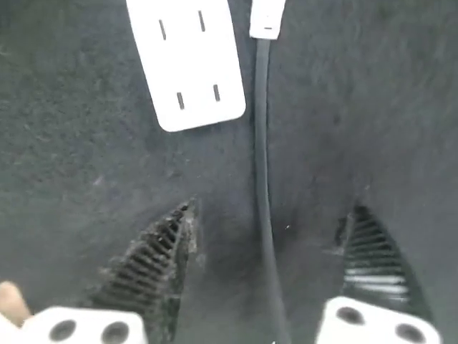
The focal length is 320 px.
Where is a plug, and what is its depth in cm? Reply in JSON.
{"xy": [268, 17], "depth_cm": 12.0}
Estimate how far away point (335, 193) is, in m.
0.154
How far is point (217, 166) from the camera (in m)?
0.139
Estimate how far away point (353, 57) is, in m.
0.131
